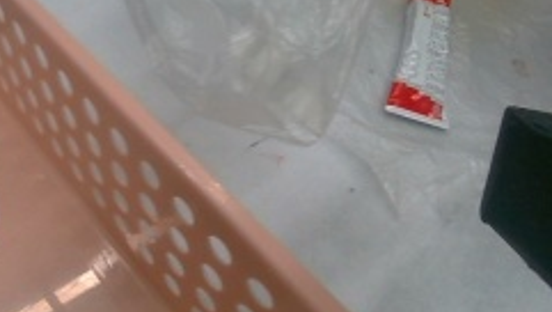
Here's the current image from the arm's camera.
the spot at pixel <246, 76> camera distance (millimetres) = 161
the spot at pixel <406, 297> camera distance (millimetres) = 208
the spot at pixel <1, 161> camera distance (millimetres) = 204
the spot at pixel <367, 127> camera distance (millimetres) = 259
